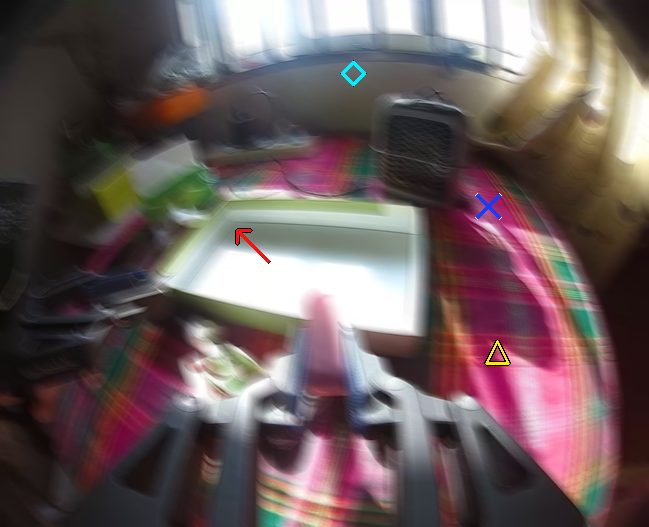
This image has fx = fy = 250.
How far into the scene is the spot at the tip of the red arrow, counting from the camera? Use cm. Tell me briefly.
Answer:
It's about 30.1 centimeters away.
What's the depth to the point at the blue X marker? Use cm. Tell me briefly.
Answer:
It's roughly 29.2 centimeters from the lens.
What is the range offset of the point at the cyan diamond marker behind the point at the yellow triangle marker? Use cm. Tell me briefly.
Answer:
The point at the cyan diamond marker is 29.1 centimeters farther back.
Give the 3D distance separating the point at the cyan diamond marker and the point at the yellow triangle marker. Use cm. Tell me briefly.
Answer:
Looks like 60.9 centimeters.
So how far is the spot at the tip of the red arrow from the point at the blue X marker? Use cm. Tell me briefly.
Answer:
It comes to 34.8 centimeters.
